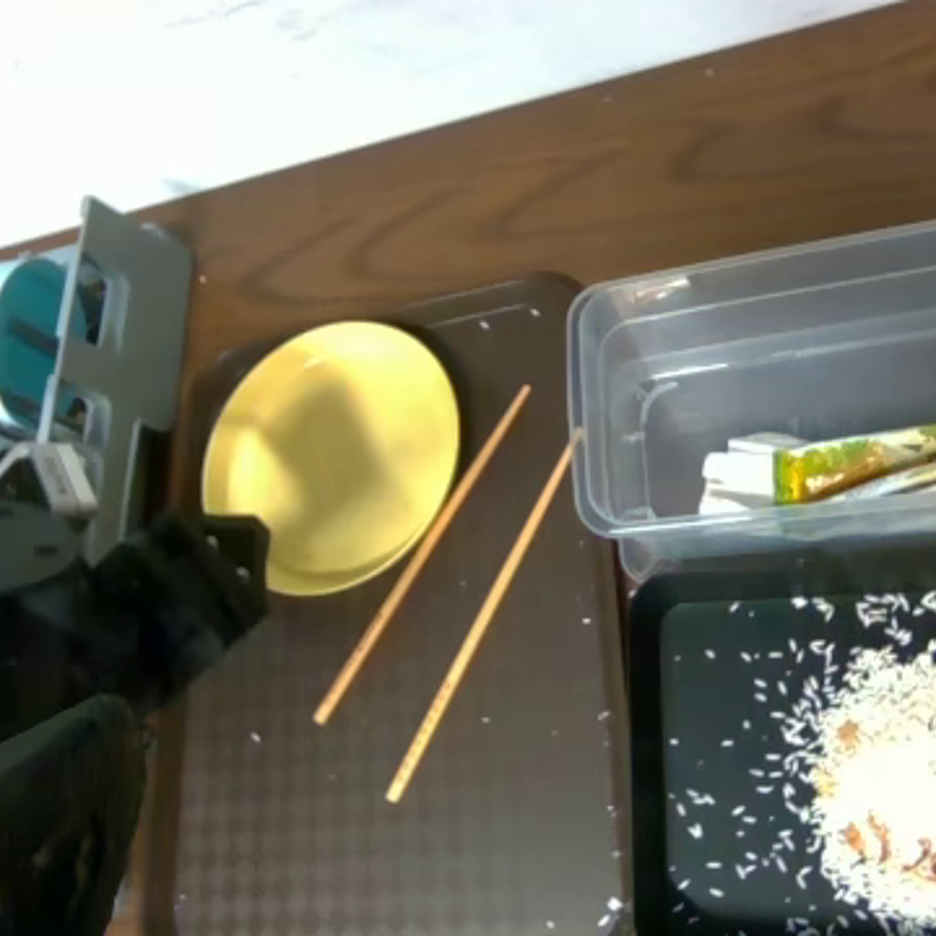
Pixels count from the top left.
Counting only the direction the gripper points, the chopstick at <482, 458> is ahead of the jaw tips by 16.1 inches.
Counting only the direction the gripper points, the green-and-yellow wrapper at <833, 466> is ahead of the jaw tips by 12.4 inches.
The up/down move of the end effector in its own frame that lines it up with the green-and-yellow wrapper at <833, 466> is 4.2 inches down.
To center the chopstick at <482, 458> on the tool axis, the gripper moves 1.7 inches to the left and 5.7 inches down.
